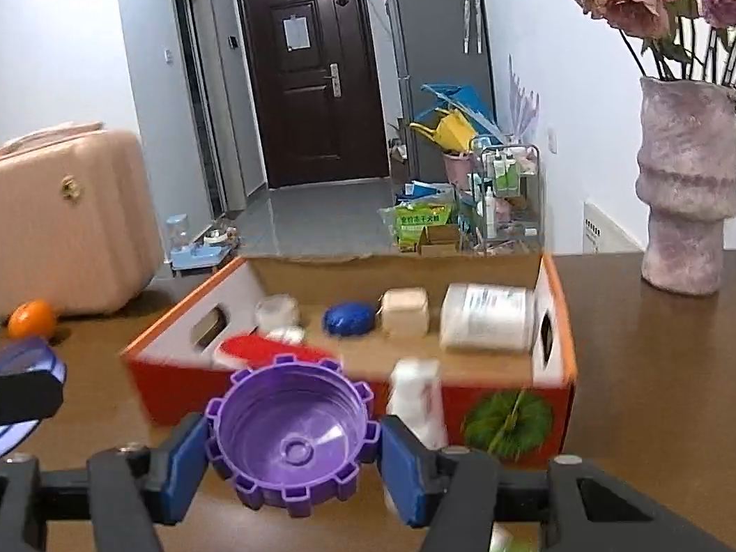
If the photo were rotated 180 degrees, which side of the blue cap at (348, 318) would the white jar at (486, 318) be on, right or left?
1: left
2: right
1
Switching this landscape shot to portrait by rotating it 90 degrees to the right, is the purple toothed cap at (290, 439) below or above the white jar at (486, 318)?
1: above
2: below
1
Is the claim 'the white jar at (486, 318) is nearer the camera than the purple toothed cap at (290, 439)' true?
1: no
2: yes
1
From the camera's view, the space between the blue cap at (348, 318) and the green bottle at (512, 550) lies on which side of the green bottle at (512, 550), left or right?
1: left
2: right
1
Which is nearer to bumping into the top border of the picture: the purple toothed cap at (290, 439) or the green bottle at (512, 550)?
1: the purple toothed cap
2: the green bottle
1
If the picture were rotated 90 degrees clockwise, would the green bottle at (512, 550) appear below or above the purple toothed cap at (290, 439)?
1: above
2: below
2
